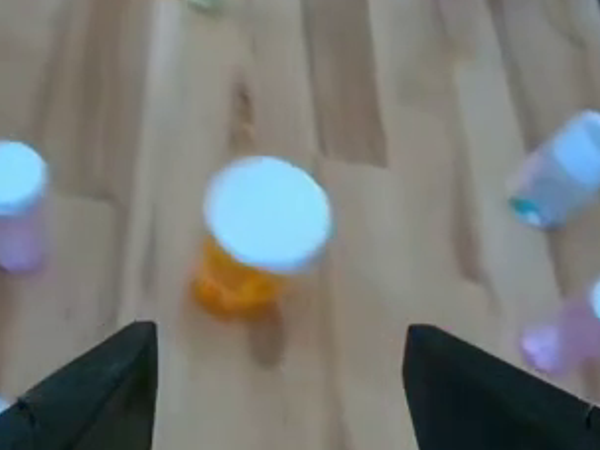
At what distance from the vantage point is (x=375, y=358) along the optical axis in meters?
0.291

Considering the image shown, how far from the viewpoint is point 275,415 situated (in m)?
0.264

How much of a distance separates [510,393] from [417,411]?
0.024m

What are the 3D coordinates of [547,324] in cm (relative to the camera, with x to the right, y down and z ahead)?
(11.3, 4.6, 30.6)

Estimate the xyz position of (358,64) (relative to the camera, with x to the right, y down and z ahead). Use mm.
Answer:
(33, -93, 381)

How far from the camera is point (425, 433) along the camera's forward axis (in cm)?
10.0

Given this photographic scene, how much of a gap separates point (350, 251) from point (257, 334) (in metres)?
0.066

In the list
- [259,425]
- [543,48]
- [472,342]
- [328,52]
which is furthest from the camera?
[543,48]

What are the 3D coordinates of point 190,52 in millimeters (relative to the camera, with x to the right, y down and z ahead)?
(-60, -94, 348)

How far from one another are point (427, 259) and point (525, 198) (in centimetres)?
6.8

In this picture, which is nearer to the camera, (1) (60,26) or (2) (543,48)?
(1) (60,26)

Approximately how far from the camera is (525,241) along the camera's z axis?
350 millimetres

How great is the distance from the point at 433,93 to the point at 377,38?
1.91 inches

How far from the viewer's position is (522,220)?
0.357m

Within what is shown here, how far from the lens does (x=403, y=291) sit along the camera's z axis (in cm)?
31.3

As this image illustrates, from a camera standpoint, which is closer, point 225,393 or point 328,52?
point 225,393

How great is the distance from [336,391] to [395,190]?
0.379 feet

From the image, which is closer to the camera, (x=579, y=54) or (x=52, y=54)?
(x=52, y=54)

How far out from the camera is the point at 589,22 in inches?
18.36

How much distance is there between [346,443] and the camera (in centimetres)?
26.8

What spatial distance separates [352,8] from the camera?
0.404 meters

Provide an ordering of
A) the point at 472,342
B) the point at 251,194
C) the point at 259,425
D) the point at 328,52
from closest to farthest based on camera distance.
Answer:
the point at 251,194
the point at 259,425
the point at 472,342
the point at 328,52

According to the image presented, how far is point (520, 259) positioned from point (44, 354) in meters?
0.239
